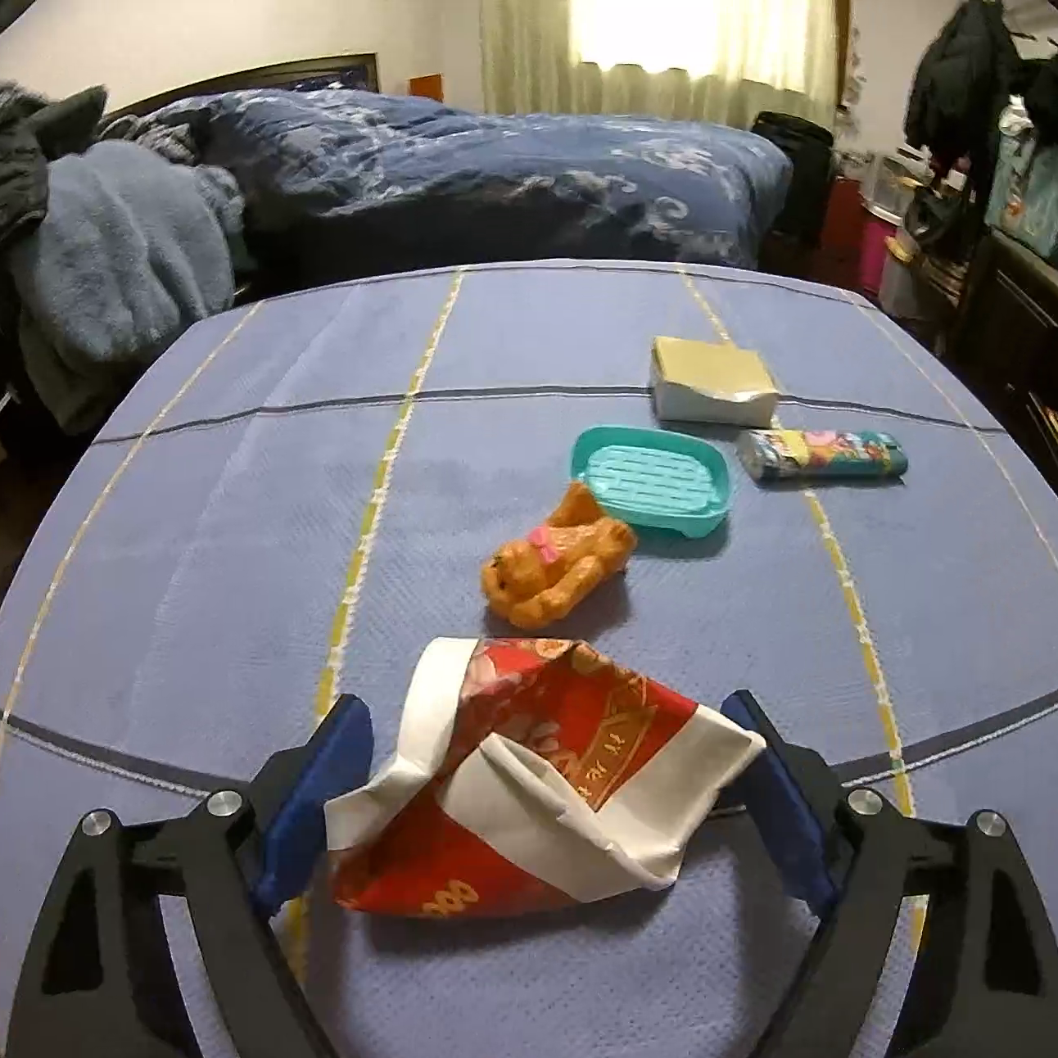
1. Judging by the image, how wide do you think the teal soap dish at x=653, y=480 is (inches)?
2.1 inches
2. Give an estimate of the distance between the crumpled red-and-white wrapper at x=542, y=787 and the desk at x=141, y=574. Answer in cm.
16.9 centimetres
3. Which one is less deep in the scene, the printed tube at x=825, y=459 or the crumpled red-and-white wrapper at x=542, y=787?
the crumpled red-and-white wrapper
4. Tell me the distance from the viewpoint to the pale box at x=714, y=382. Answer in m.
0.180 metres
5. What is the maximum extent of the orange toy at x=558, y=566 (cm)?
3.9 centimetres
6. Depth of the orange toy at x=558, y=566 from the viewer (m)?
0.126 metres
